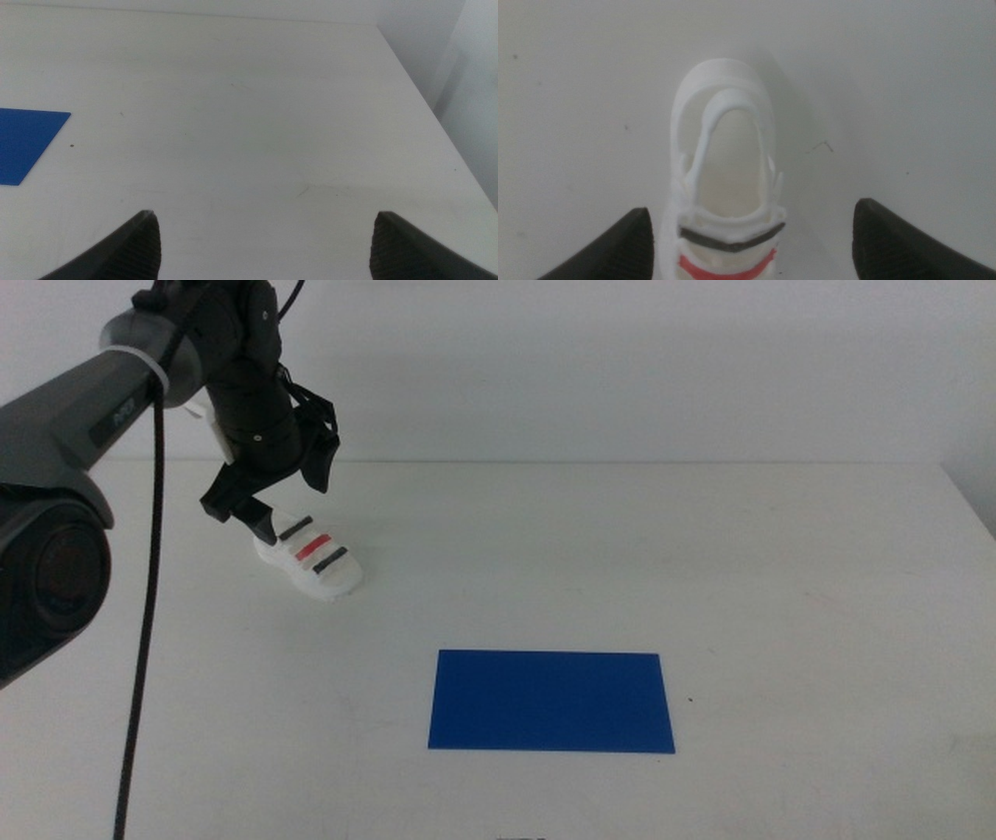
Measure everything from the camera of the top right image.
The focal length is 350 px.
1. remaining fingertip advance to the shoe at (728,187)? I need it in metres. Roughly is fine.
0.04 m
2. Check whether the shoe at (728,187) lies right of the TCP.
no
